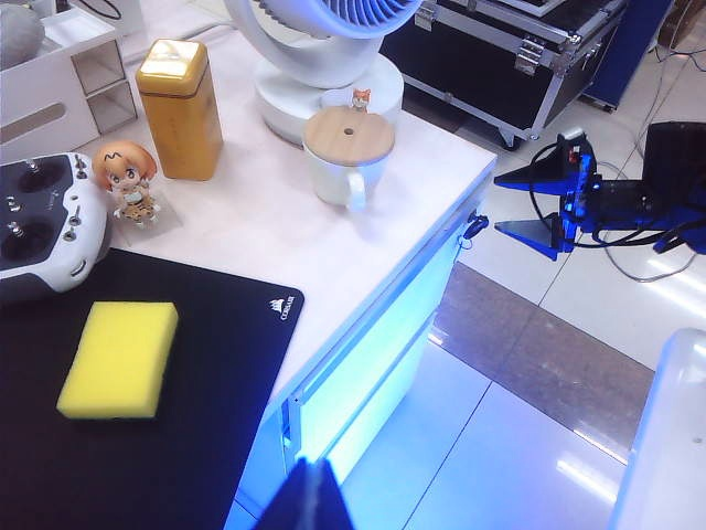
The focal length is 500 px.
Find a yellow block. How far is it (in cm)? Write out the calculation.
Location: (119, 359)
Edge pixels: (104, 418), (132, 301)
Size in the image = √((132 − 104)² + (418 − 301)²) = 120 px
True size ≈ 10.3 cm
Distance from the camera = focal length × true size ÷ size in the image = 500 × 10.3 ÷ 120 = 42.9 cm
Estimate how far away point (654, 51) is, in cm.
257.1
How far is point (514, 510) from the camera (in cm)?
110.2
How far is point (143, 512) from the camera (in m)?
0.375
